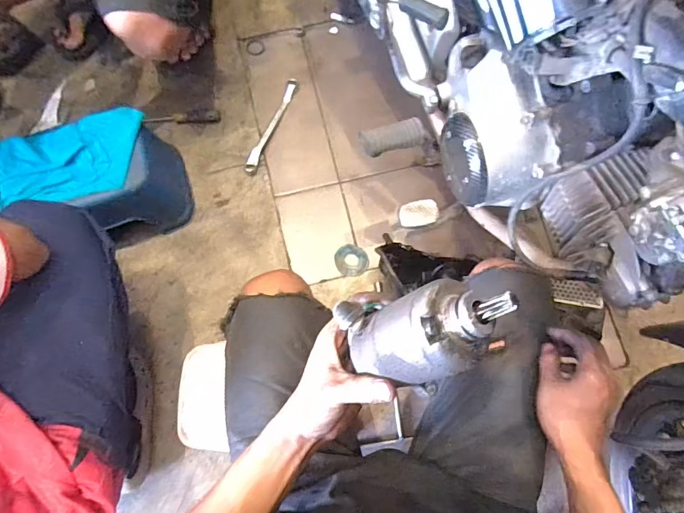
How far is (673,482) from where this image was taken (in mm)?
420

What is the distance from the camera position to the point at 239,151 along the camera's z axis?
0.99m

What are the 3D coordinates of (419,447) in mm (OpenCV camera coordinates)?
(99, 242, 506)

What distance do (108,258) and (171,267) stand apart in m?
0.26

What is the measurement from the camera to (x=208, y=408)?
72.2 cm

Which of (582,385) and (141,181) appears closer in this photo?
(582,385)

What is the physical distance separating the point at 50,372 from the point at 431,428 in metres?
0.51

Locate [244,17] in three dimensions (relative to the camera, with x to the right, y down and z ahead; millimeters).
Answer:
(-226, -567, 1091)

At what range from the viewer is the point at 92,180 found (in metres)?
0.79

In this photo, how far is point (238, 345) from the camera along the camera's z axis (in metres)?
0.59

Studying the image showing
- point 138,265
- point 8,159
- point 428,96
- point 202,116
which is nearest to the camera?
point 428,96

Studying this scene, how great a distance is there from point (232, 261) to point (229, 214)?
0.10 metres

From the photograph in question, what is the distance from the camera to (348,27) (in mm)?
1072

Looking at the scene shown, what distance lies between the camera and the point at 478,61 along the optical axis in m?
0.56

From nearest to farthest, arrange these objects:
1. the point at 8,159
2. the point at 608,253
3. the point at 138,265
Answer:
the point at 608,253 < the point at 8,159 < the point at 138,265

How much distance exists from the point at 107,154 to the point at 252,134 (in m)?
0.30

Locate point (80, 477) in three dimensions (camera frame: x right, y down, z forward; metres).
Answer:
(-0.333, 0.286, 0.550)

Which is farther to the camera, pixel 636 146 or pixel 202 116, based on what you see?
pixel 202 116

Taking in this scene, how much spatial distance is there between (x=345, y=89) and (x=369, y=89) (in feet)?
0.18

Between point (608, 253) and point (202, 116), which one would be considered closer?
point (608, 253)

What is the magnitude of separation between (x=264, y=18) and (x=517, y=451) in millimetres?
1088

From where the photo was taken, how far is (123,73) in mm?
1040

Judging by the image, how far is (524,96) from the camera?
52.7 cm
